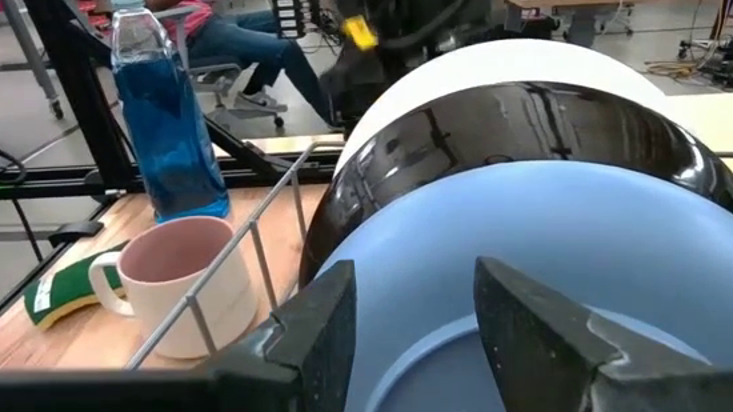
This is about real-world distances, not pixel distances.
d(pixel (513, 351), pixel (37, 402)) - 7.4 cm
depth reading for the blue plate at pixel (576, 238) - 12.3 cm
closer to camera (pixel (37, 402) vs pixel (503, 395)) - pixel (37, 402)
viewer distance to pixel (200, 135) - 55.3 cm
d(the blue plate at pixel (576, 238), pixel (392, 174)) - 7.4 cm
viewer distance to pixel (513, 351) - 8.3 cm
